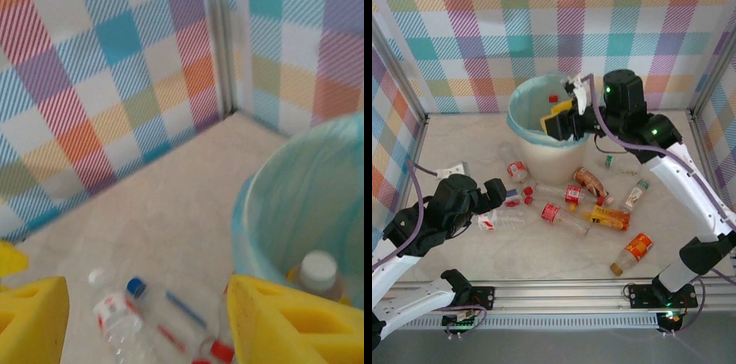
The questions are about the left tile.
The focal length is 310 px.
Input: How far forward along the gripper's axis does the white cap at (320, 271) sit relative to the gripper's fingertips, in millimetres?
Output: 157
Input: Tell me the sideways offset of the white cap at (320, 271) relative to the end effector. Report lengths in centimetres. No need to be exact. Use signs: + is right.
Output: 17
